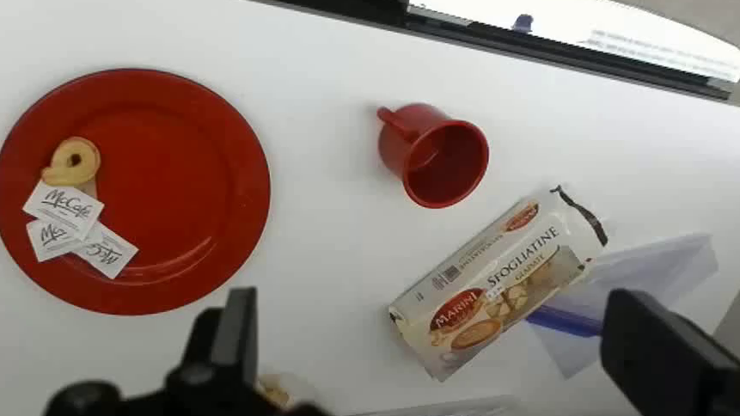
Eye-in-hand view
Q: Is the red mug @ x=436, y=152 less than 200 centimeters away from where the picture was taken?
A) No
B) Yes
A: B
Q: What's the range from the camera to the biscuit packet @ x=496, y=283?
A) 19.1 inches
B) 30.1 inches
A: B
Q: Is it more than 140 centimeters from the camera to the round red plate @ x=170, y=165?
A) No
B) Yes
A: A
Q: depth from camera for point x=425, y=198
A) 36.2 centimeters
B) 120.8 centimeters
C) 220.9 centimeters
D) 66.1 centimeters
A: D
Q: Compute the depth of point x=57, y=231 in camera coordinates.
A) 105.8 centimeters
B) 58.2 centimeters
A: B
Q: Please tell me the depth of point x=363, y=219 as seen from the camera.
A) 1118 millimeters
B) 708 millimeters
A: B
